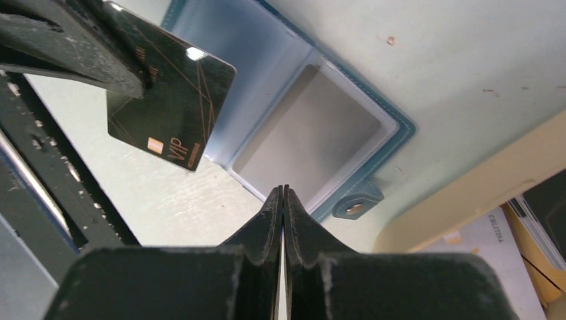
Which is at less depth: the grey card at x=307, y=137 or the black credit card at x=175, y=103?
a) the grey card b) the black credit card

b

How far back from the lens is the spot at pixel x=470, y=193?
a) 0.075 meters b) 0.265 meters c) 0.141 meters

c

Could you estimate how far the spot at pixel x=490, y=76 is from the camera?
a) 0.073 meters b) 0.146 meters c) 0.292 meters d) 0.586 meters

b

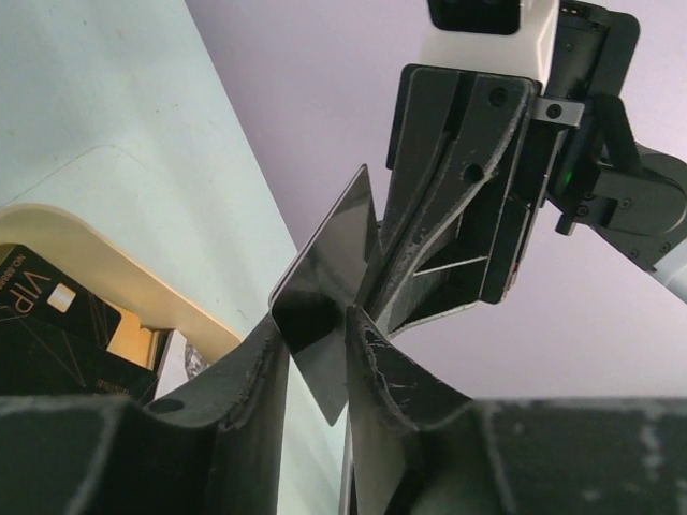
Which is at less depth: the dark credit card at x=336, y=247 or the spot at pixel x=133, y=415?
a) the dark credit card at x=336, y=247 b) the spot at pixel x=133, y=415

b

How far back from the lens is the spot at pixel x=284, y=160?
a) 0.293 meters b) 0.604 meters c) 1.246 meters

b

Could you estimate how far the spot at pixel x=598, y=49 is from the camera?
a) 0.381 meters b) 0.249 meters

b

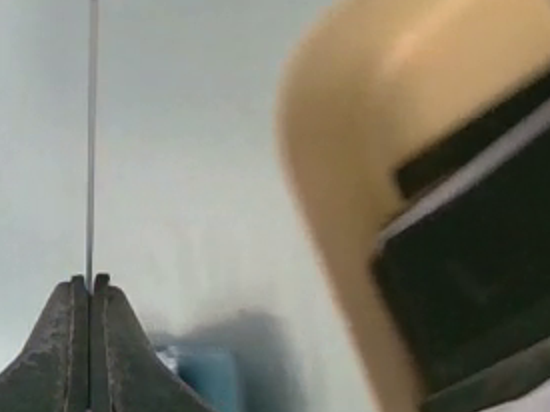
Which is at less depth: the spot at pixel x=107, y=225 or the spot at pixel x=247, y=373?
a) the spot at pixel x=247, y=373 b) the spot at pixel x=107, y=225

a

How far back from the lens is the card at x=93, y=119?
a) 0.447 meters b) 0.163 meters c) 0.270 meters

a

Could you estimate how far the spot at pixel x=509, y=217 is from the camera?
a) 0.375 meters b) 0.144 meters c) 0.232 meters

c

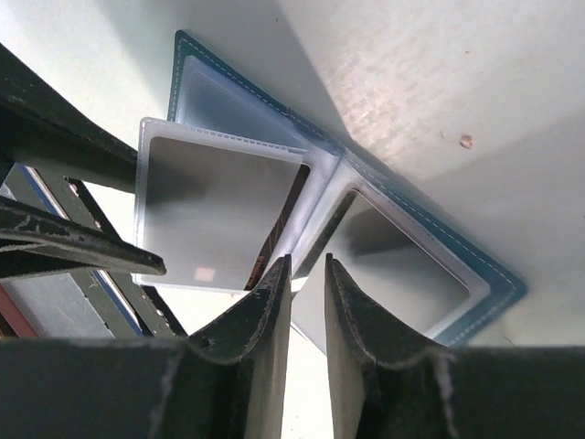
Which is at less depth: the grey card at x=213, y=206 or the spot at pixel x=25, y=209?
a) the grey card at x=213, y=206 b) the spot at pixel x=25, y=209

b

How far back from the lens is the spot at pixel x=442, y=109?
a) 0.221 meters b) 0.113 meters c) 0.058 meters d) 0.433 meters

b

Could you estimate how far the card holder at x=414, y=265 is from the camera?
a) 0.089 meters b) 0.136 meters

b

